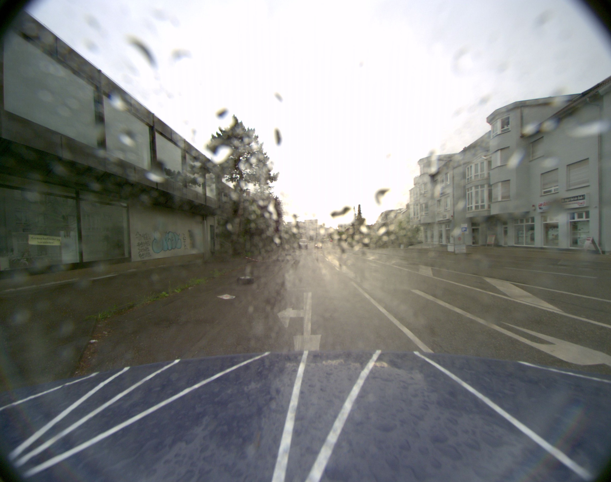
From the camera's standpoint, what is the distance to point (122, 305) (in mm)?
5466

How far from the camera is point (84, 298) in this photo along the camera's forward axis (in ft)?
19.3

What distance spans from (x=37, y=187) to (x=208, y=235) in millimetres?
10048

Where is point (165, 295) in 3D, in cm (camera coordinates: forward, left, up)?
(625, 411, -153)

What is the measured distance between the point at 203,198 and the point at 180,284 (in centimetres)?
828

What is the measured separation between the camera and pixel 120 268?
9.46 m

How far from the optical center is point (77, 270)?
303 inches

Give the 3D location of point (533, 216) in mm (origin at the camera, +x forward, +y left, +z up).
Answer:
(17310, -18323, 2181)

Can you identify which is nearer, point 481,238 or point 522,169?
point 522,169

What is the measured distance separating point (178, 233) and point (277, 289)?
973 cm

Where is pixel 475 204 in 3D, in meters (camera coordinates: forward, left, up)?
(21.16, -16.64, 3.83)

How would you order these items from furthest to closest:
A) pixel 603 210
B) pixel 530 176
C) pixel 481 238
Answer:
1. pixel 481 238
2. pixel 530 176
3. pixel 603 210

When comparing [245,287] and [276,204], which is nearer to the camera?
[245,287]

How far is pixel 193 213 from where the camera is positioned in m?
15.5

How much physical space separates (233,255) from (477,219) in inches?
995

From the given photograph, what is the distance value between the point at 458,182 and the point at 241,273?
24.4 m

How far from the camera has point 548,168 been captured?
15.8m

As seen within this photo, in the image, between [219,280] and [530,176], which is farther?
[530,176]

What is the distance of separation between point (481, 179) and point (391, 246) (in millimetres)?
20099

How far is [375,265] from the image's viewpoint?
13.5m

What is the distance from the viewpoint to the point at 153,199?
10207 millimetres

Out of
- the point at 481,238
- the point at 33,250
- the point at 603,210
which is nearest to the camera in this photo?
the point at 33,250

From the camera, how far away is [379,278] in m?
9.17
